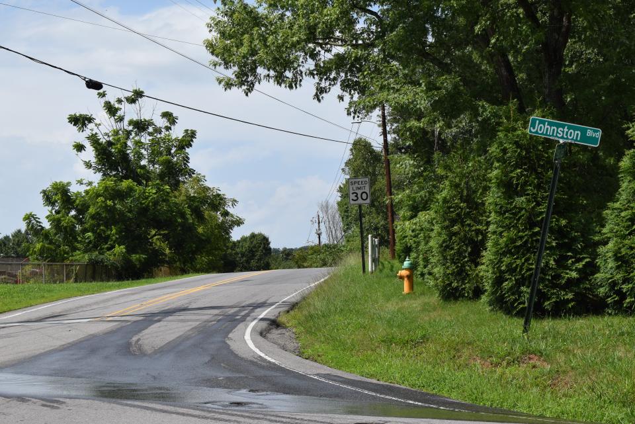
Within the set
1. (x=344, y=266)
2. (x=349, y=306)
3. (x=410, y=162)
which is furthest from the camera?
(x=344, y=266)

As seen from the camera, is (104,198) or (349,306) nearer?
(349,306)

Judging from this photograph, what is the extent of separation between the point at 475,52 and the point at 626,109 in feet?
15.6

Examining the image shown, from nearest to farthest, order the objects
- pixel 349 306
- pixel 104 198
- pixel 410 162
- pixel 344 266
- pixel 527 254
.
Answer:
pixel 527 254, pixel 349 306, pixel 410 162, pixel 344 266, pixel 104 198

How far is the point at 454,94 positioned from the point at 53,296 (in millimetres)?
16929

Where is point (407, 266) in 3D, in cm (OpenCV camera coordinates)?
(237, 144, 1745)

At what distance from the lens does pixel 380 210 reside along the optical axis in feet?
217

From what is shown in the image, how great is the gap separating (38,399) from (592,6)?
48.6ft

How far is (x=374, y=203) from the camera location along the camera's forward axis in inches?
2530

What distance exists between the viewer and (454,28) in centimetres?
1989

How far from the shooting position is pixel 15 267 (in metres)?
38.3

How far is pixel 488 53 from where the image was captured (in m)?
18.5

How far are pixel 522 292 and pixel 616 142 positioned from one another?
8.91m

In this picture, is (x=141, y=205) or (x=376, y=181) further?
(x=376, y=181)

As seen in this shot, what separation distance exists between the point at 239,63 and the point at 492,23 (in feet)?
34.2

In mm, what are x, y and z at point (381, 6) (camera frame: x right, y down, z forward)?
(1990, -6348, 20531)

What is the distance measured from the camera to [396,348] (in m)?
12.2

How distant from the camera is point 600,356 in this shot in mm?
9719

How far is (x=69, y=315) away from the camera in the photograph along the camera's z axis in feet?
63.2

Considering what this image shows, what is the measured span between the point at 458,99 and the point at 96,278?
30.1 metres

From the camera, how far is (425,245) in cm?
1880

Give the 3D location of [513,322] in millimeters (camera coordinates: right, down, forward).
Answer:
(3659, 2061, 12414)

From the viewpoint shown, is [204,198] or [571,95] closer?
[571,95]
